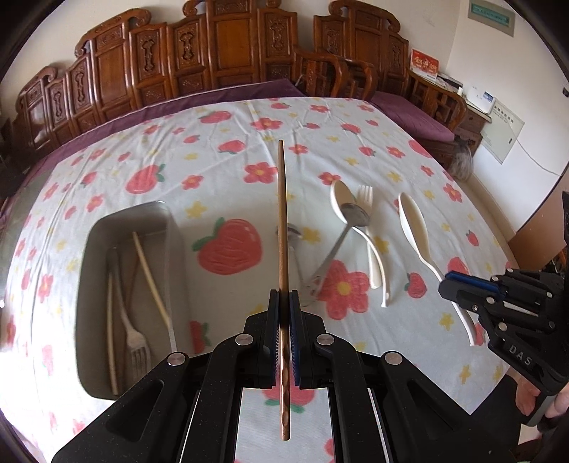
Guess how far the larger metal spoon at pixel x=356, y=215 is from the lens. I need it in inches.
about 11 in
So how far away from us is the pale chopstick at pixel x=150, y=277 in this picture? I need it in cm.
about 22 cm
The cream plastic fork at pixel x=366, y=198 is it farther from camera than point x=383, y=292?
yes
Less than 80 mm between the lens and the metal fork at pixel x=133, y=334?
no
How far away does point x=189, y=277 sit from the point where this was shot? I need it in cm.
about 23 cm
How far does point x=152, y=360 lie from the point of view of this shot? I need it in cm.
about 17 cm
